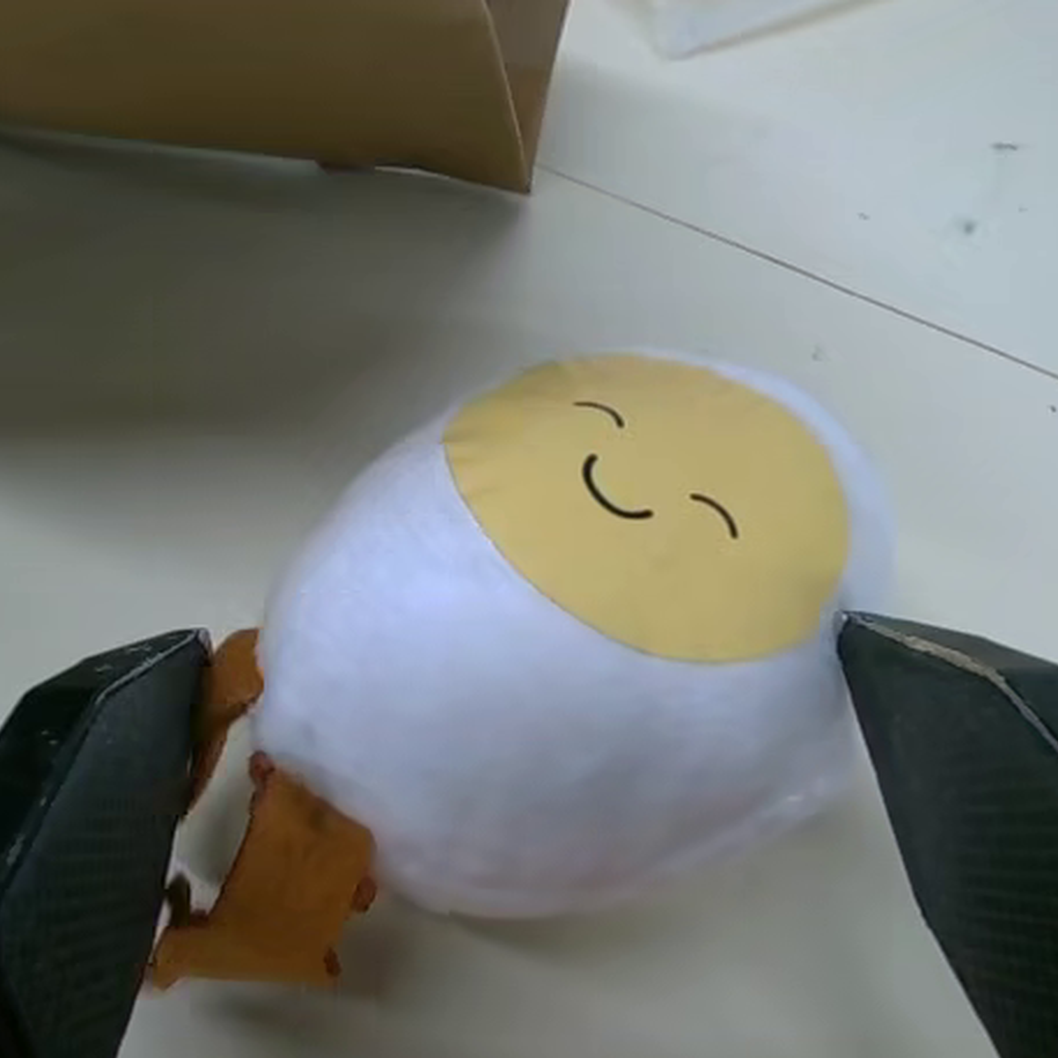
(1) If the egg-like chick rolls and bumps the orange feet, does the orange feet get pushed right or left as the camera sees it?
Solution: left
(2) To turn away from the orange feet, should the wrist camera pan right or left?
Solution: right
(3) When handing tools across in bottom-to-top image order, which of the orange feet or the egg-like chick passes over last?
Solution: the egg-like chick
